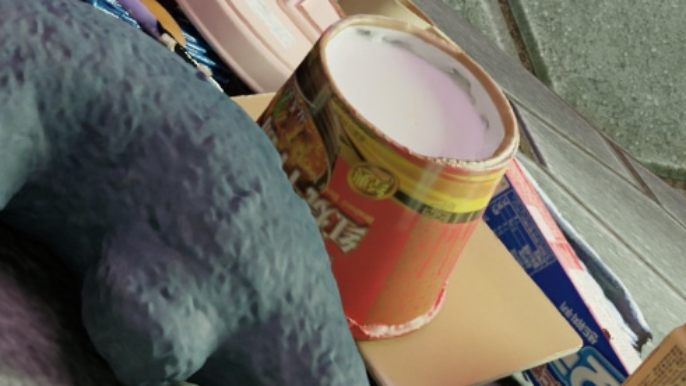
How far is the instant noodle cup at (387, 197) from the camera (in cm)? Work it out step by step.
Endpoints: (321, 36), (440, 306)
True span ≈ 14.8 cm
Apparent span = √((440 - 321)² + (306 - 36)²) = 295 px
Focal length ≈ 1280 px
Depth = focal length × true span / apparent span = 1280 × 14.8 / 295 = 64.2 cm
